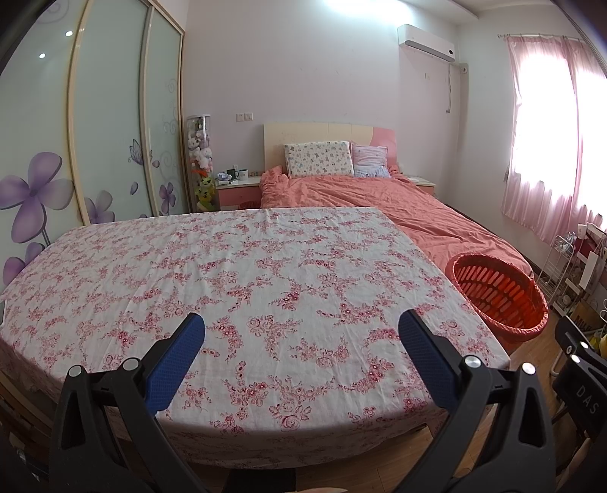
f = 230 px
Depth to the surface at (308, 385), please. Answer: 8.5 inches
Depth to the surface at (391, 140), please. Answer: 94.1 inches
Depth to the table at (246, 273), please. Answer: 15.5 inches
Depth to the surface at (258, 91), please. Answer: 79.4 inches
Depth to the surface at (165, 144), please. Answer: 66.6 inches
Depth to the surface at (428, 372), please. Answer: 3.0 inches
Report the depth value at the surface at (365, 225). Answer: 23.0 inches
